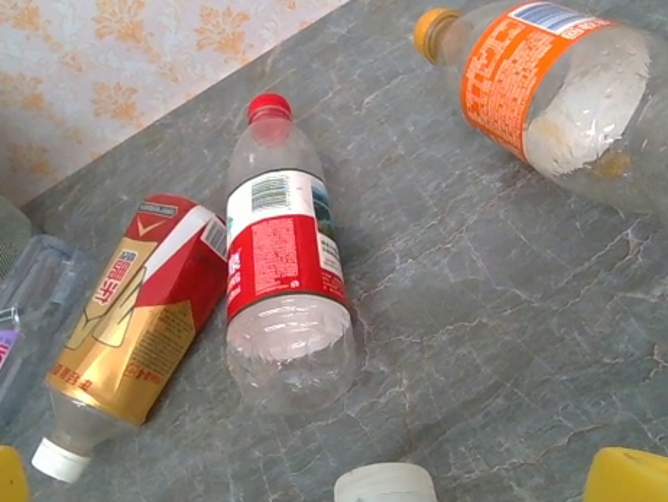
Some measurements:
### Please determine how far apart the spot at column 178, row 28 and the white-capped bottle seen at column 385, row 498 are. Roughly is fine.
471 millimeters

### Please determine how far apart the spot at column 427, row 496 and the spot at column 454, row 152 are. Roughly is fine.
203 millimeters

### Please determine how far apart the spot at column 522, row 38 and the spot at column 495, row 26 are. Roughly is fine.
20 millimeters

